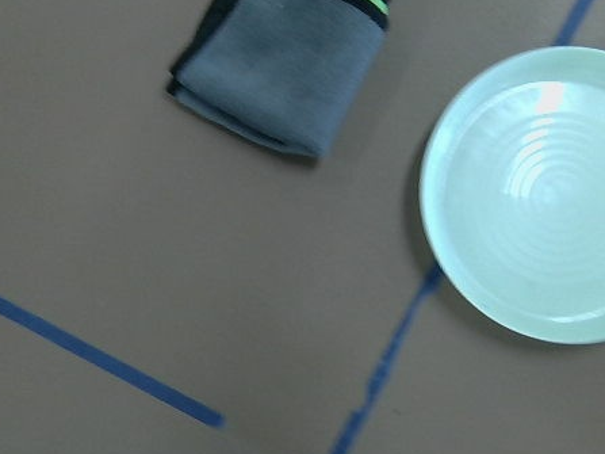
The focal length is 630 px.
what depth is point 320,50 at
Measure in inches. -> Around 15.3 inches
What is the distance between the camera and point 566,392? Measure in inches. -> Around 15.0 inches
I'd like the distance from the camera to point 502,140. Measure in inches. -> Around 15.7 inches
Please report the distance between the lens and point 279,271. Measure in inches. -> Around 15.6 inches
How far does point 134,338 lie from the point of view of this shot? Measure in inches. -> Around 15.4 inches
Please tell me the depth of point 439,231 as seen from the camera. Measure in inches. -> Around 15.2 inches
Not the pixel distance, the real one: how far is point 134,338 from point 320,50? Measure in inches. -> Around 8.3 inches
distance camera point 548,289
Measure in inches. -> Around 15.1 inches
